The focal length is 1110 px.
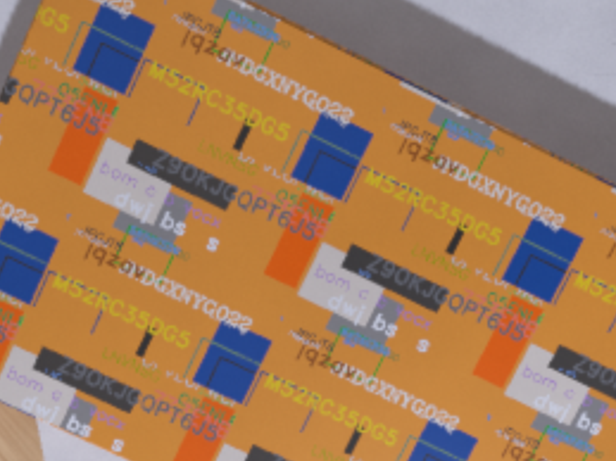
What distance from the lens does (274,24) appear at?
27.7 cm

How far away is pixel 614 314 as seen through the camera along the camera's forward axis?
279 mm

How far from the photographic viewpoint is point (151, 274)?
29.0 cm

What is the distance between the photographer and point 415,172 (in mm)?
279

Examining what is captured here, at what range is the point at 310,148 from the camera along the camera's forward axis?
0.921ft

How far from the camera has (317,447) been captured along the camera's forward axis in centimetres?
29.2

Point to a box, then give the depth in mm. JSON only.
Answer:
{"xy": [374, 305], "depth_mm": 285}
